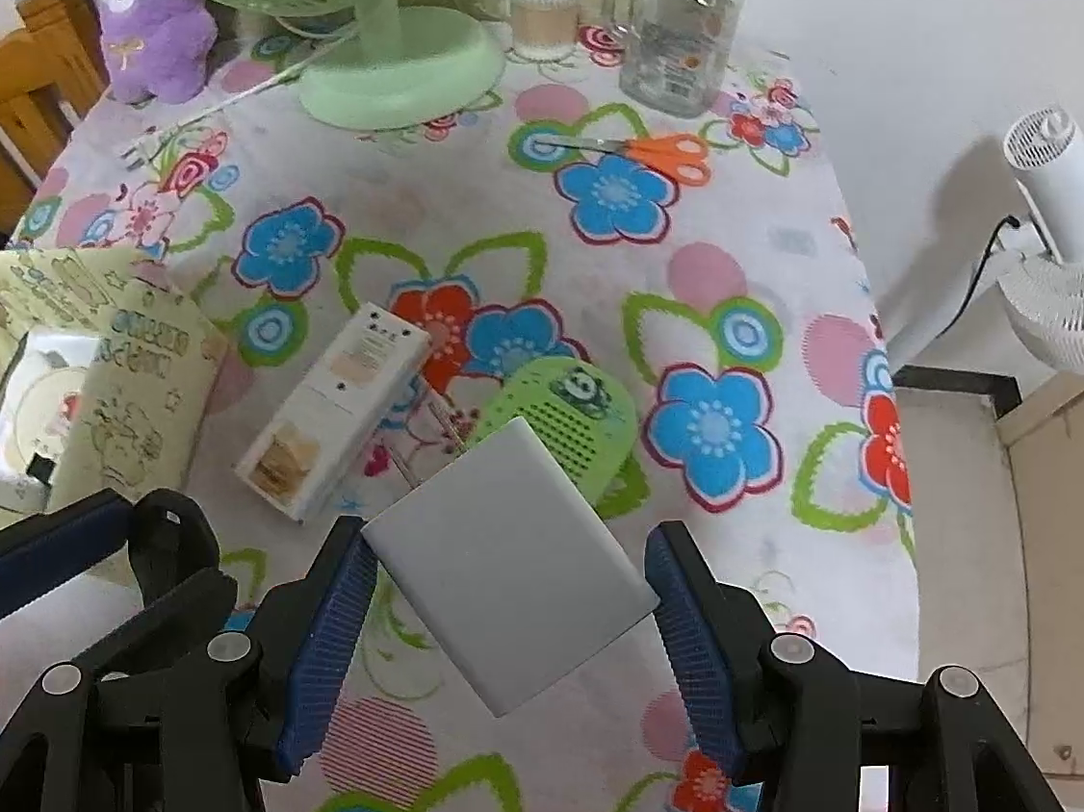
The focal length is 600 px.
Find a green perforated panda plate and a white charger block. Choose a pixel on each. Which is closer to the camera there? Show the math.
Green perforated panda plate: at (582, 416), depth: about 30.6 cm
White charger block: at (513, 572), depth: about 10.4 cm
Comparison: 10.4 < 30.6
Closer: white charger block
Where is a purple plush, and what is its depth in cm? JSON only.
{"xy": [155, 21], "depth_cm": 38.6}
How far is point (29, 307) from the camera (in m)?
0.297
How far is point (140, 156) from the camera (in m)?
0.423
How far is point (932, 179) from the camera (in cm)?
59.3
